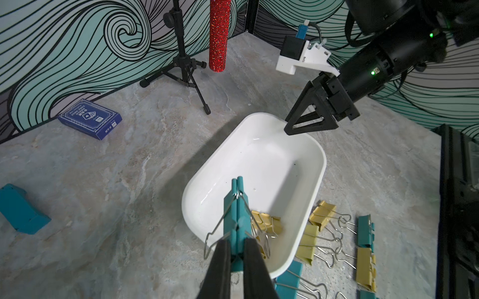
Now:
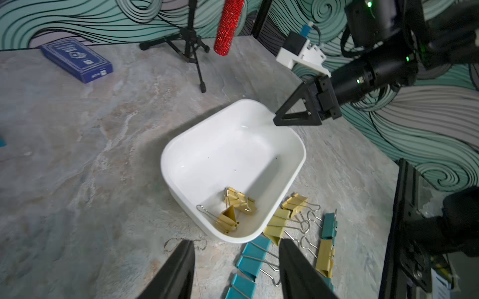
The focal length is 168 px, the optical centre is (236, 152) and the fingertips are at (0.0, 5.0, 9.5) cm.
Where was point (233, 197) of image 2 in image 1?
[257, 222]
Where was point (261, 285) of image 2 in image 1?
out of view
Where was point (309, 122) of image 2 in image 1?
[324, 127]
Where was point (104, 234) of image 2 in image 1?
[145, 286]
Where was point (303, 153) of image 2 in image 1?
[323, 158]
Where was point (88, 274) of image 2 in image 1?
out of view
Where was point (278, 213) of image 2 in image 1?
[306, 231]
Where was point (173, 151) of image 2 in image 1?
[192, 192]
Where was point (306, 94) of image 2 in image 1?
[315, 100]
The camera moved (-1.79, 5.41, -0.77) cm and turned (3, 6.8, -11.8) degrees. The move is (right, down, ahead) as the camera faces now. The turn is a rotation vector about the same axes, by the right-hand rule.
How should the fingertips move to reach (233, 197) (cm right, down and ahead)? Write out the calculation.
Same point in image 1: (257, 222)
Lens distortion: small
With the camera's turn undone = (257, 222) rotated by (-3, -6.8, 11.8) degrees = (221, 233)
Parallax in y = 233 - 197 = 36 px
Pixels from centre = 233 - 152 = 81 px
Depth = (focal length * move down - pixels from centre * move ahead) / parallax = (168 * 5.41 - 81 * (-0.77)) / 36 = (908.88 - (-62.37)) / 36 = 971.25 / 36 = 27.0 cm
Right of the camera ~ -0.5 cm
Down from the camera ~ 6.8 cm
Offset = (right, down, depth) - fingertips = (-0.5, 6.8, 27.0) - (0.0, 5.0, 9.5) = (-0.5, 1.8, 17.5) cm
Would closing now pinch that exact spot? no
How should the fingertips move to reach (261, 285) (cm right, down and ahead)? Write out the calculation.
Same point in image 1: out of view, so can't triangulate
Depth by eye ~ 23.3 cm
Right of the camera ~ 3.4 cm
Down from the camera ~ 17.3 cm
Offset = (right, down, depth) - fingertips = (3.4, 17.3, 23.3) - (0.0, 5.0, 9.5) = (3.4, 12.3, 13.8) cm
Would closing now pinch that exact spot? no
